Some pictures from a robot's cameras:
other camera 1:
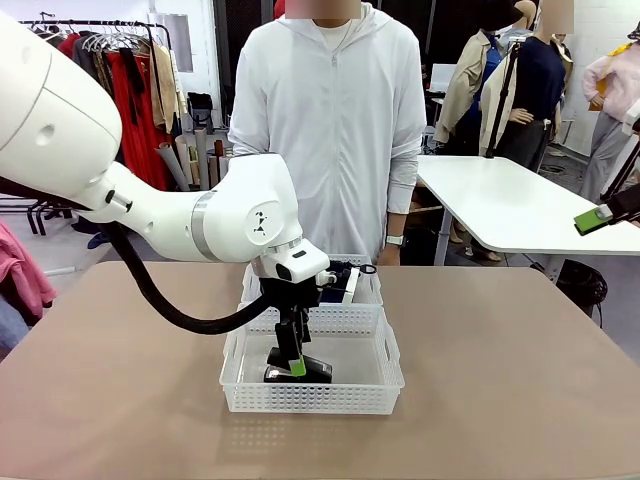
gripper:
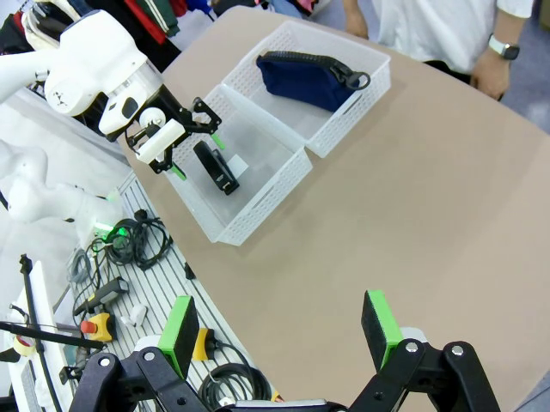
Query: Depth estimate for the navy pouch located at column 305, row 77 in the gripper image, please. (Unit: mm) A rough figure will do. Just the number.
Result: 529
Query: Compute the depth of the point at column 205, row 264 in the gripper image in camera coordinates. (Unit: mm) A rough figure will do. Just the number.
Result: 571
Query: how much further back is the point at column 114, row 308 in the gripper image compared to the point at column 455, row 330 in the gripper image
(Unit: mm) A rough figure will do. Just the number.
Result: 484
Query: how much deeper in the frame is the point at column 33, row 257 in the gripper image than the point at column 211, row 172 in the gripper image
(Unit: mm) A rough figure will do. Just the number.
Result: 1070
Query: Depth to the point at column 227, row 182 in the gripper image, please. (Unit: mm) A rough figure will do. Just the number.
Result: 574
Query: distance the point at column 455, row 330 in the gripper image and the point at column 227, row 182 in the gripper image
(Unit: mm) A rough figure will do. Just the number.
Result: 451
